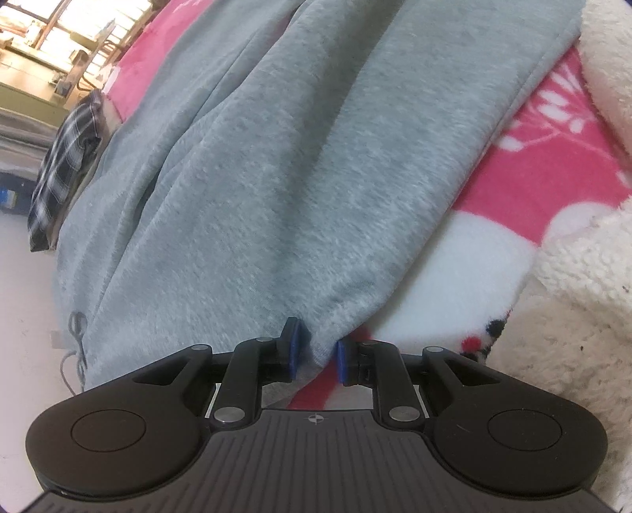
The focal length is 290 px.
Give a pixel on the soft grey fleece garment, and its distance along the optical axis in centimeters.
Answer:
(277,178), 14.5 centimeters

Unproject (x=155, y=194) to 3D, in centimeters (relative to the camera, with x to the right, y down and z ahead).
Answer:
(-13.5, -5.3, 21.7)

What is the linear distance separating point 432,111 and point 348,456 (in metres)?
0.146

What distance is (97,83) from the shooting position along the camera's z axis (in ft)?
5.168

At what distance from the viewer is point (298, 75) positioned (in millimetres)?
137

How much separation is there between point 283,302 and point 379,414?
0.294 feet

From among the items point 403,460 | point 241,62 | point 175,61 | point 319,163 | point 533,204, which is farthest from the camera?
point 175,61

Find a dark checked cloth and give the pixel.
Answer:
[63, 158]

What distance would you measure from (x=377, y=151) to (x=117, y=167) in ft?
1.027

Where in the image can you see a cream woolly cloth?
(573, 296)

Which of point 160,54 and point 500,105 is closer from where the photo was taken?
point 500,105

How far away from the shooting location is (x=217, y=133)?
0.152 meters

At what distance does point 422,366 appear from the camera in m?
0.090

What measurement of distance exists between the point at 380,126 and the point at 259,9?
0.782 ft

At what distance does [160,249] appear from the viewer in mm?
183

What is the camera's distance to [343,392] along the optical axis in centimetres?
13.5

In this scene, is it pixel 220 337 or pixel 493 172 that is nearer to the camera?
pixel 493 172

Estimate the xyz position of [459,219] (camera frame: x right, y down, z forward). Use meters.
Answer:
(0.067, -0.018, 0.127)

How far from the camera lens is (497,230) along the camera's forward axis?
0.117 meters

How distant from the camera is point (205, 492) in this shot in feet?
0.121
